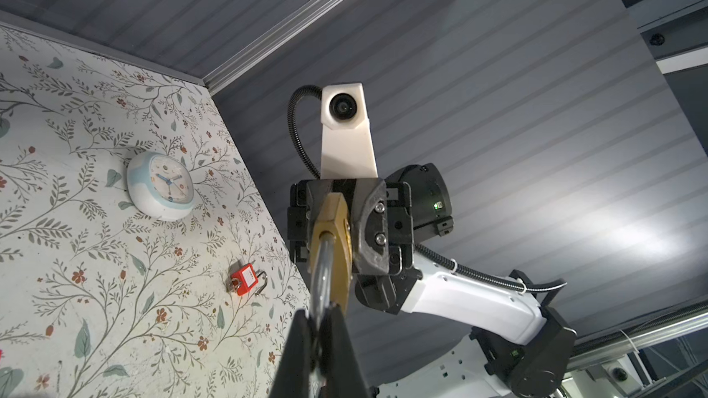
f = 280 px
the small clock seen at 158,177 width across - 9.8cm.
